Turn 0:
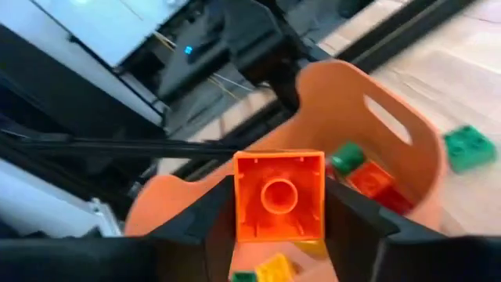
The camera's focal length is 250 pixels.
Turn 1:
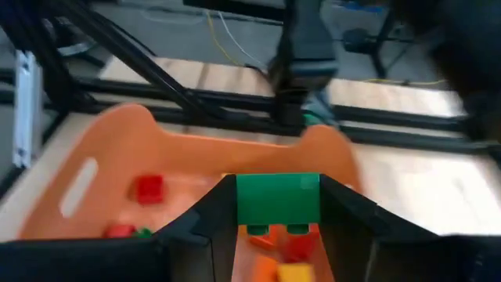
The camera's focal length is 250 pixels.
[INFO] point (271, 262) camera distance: 26.7cm
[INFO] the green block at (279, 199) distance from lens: 9.6cm
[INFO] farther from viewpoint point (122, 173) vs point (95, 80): point (95, 80)
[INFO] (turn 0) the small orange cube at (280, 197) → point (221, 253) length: 3.1cm
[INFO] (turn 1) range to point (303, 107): 40.5cm
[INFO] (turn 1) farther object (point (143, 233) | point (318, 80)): point (318, 80)
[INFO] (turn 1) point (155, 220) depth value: 31.1cm
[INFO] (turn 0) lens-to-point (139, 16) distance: 256.5cm
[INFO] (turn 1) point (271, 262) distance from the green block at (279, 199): 20.1cm
